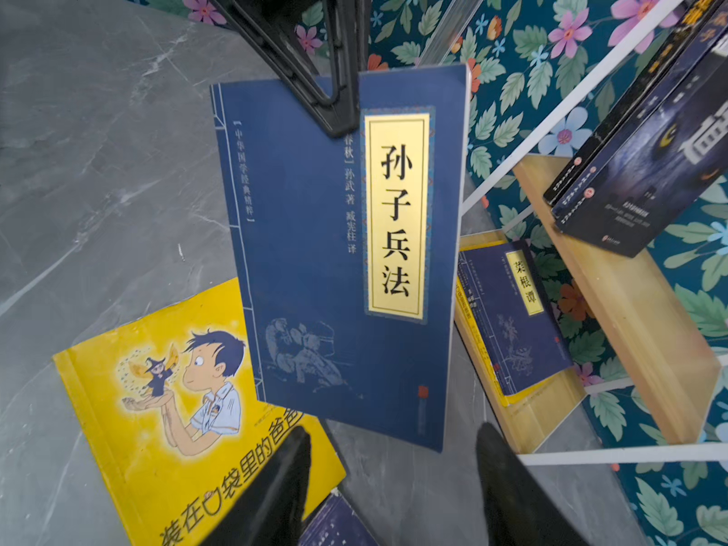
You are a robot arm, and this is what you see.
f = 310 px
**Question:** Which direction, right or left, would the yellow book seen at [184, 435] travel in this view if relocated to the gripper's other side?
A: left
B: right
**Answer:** B

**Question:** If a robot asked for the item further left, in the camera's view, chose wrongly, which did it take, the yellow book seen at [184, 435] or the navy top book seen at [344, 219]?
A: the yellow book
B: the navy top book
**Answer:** B

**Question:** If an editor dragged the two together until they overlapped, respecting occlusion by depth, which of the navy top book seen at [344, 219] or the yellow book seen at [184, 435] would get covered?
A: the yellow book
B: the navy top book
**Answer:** A

